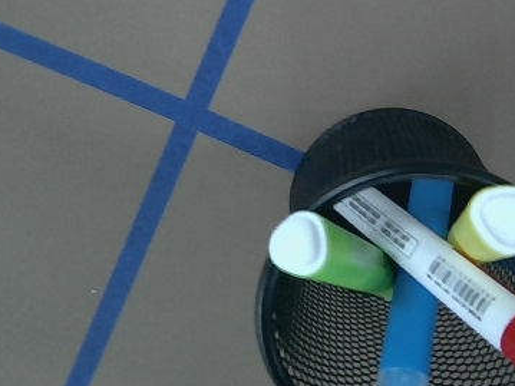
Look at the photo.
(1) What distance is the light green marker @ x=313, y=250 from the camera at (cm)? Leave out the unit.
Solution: 16
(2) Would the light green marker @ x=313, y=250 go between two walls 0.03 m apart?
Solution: yes
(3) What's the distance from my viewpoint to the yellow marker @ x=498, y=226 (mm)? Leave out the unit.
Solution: 158
